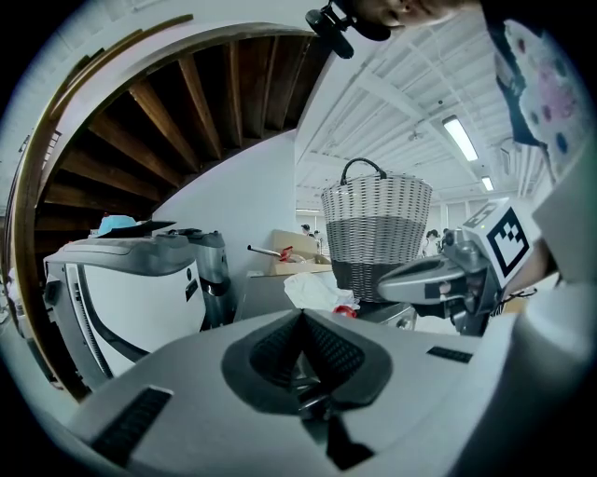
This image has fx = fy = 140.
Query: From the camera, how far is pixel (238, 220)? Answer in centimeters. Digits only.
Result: 153.9
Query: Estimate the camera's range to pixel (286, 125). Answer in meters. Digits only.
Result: 1.553
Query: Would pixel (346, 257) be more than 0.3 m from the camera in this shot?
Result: yes
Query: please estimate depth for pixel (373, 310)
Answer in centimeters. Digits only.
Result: 36.9
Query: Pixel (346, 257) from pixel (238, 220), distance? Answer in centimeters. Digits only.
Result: 139.3
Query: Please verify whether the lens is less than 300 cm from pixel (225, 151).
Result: yes
